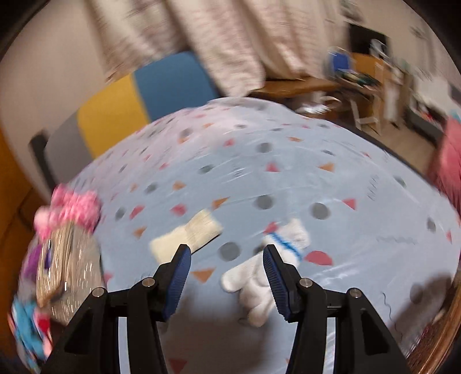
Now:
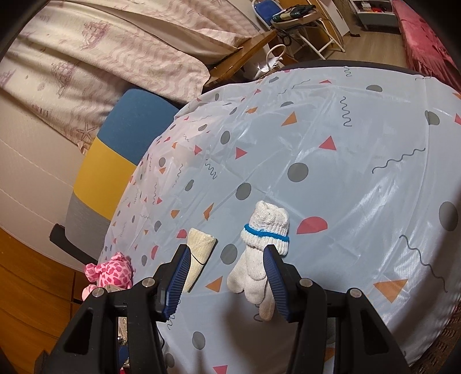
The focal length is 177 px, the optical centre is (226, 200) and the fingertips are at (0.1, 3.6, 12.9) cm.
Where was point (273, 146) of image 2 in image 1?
[305, 179]
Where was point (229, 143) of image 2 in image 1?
[264, 155]
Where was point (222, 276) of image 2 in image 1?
[215, 269]
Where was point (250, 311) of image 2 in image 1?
[236, 313]
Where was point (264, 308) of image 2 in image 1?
[257, 313]
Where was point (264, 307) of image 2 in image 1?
[258, 312]
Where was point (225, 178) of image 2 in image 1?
[249, 182]
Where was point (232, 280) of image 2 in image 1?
[228, 278]
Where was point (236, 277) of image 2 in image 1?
[235, 276]
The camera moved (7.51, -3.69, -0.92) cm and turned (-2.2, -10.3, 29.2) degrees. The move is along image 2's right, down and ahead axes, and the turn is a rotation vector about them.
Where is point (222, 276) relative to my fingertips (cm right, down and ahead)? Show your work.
In image 1: (215, 269)
Lens distortion: small
Without the rotation = (215, 269) rotated by (2.2, 10.3, -29.2) degrees = (279, 252)
Shift in x = 279 - 222 = 57 px
Pixels from centre = 279 - 226 = 53 px
Depth = (focal length × move right - pixels from centre × move ahead) / shift = (177 × 7.51 - 53 × (-0.92)) / 57 = (1329.27 - (-48.76)) / 57 = 1378.03 / 57 = 24.2 cm
Right of the camera ≈ -0.5 cm
Down from the camera ≈ 11.0 cm
From the fingertips = (right, down, depth) - fingertips = (-0.5, 11.0, 24.2) - (0.1, 3.6, 12.9) = (-0.6, 7.4, 11.3) cm
If I closed now, would that point be between the fingertips? no
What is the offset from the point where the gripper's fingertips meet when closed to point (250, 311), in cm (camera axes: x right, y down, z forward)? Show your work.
In image 1: (236, 313)
Lens distortion: too large to triangulate
Depth ≈ 18.1 cm
Right of the camera ≈ 2.9 cm
Down from the camera ≈ 13.3 cm
From the fingertips = (right, down, depth) - fingertips = (2.9, 13.3, 18.1) - (0.1, 3.6, 12.9) = (2.8, 9.7, 5.2) cm
If I closed now, would that point be between the fingertips? no
